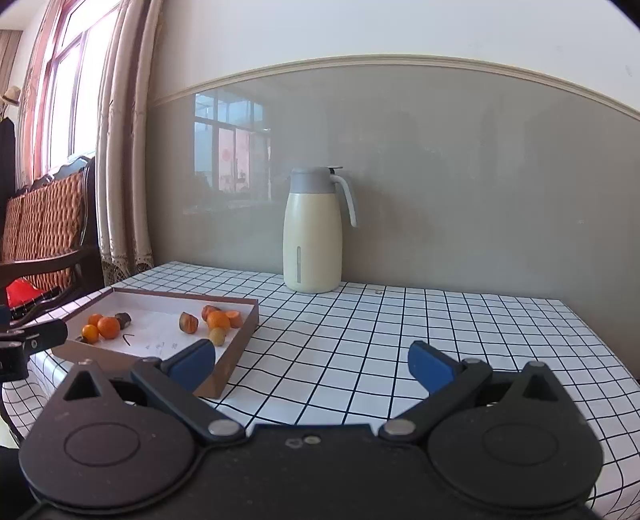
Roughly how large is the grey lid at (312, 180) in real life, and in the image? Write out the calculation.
Physical size ≈ 8.6 cm
Endpoints: (290, 180), (330, 180)
Size in the image = 330 - 290 = 40 px
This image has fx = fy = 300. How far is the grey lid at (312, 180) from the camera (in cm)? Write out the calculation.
Distance from the camera = focal length · physical size / size in the image = 300 · 8.6 / 40 = 64.5 cm
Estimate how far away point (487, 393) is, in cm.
7.6
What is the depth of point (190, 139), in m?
0.80
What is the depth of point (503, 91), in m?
0.51
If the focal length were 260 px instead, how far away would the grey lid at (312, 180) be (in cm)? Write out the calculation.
Distance from the camera = focal length · physical size / size in the image = 260 · 8.6 / 40 = 55.9 cm
